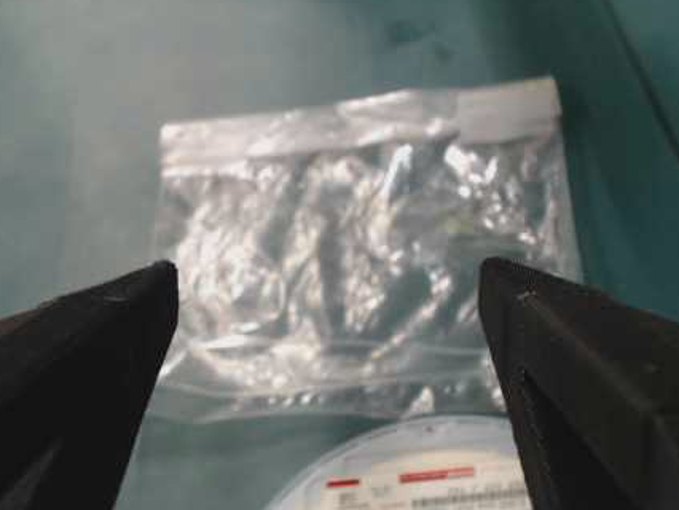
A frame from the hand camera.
(1) need distance the spot at pixel column 313, row 273 to the spot at pixel column 243, row 10
I need it in centimeters.
Solution: 23.5
(2) What's the camera depth reading for the spot at pixel column 359, row 313? I need it in centimeters.
Solution: 48.8
(3) How much distance separates the camera from the spot at pixel column 440, row 83? I need it in centimeters.
Solution: 57.5
(4) Quick sanity check: the spot at pixel column 290, row 220 more than 26 centimeters out from the camera? True or false?
Solution: true
(5) In the actual world, the spot at pixel column 440, row 83 is how far from the spot at pixel column 603, row 77? I need it in centimeters.
Solution: 8.7
(6) I need to know if the spot at pixel column 603, row 77 is closer than 40 centimeters to the camera. True or false?
Solution: false
